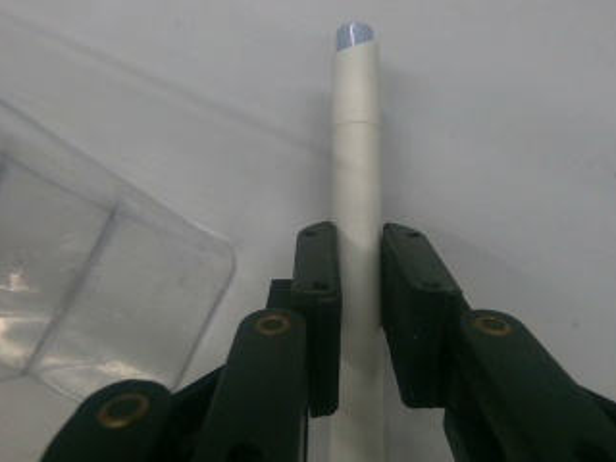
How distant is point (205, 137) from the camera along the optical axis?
0.137 meters

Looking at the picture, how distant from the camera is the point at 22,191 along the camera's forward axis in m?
0.137

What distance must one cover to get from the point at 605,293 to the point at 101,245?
15.3 cm

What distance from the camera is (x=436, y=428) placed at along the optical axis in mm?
107

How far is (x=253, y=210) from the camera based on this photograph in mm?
131

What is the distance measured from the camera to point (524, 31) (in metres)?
0.138

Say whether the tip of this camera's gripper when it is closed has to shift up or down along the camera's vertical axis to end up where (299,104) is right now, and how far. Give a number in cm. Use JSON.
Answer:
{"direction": "up", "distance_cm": 4.8}

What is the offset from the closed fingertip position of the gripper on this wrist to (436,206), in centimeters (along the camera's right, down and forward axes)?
(2.9, -1.4, 1.6)

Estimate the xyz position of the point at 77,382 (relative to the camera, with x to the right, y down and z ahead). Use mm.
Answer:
(-68, 45, 124)

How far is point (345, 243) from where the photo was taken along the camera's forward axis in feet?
0.298

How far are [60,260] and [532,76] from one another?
16.2cm

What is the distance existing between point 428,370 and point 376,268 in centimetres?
2.5

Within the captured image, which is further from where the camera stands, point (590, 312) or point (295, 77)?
point (295, 77)

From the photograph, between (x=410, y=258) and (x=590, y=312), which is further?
(x=590, y=312)

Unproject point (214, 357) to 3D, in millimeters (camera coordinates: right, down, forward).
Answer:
(-27, 37, 123)

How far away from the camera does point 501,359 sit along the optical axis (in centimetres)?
6.0

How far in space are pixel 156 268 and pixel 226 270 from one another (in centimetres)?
2.2

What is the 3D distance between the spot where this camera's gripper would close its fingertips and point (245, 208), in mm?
38

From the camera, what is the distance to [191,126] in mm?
138

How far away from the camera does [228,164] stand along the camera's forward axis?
135 mm

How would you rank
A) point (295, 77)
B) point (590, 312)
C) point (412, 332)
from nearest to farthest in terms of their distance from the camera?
point (412, 332) → point (590, 312) → point (295, 77)

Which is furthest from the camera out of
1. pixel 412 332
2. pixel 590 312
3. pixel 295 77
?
pixel 295 77

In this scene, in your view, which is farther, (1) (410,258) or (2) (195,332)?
(2) (195,332)

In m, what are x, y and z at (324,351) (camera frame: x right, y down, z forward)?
(0.003, 0.020, 0.070)

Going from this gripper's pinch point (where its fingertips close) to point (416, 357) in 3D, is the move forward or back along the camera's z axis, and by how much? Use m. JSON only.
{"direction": "back", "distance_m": 0.039}

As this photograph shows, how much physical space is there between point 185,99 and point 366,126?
78mm
